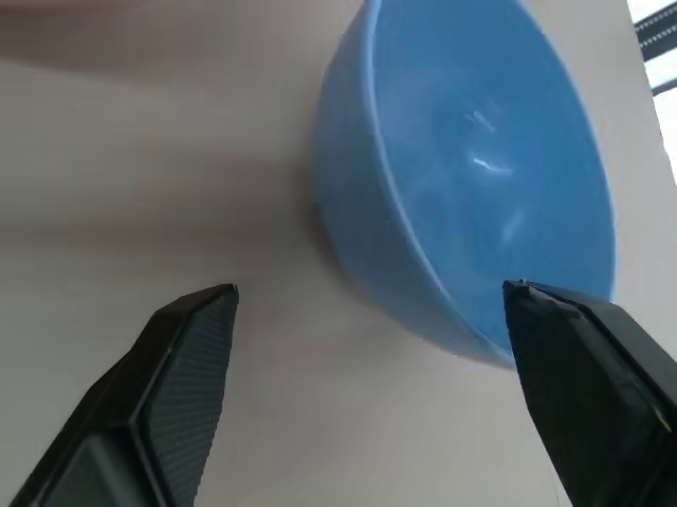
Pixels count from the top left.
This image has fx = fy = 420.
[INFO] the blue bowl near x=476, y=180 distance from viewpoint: 20.3 centimeters
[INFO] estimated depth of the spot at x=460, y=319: 10.1 centimeters
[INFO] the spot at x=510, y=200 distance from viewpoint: 20.3 centimeters
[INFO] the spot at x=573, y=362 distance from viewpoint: 7.1 centimeters
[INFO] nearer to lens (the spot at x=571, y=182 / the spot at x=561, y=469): the spot at x=561, y=469
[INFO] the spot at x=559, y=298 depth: 8.0 centimeters
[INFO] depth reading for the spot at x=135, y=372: 6.3 centimeters
